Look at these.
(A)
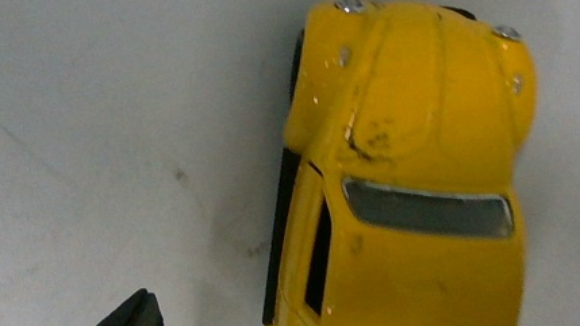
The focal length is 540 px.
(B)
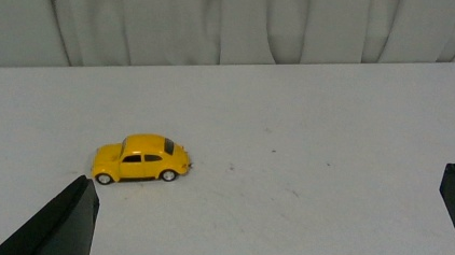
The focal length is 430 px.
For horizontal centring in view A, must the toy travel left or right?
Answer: left
